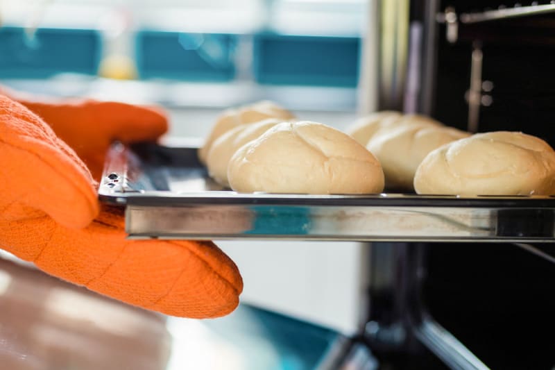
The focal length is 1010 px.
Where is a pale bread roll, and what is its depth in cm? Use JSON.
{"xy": [305, 163], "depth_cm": 62.9}
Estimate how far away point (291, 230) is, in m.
0.586
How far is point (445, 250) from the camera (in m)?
0.917
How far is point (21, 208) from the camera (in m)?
0.581
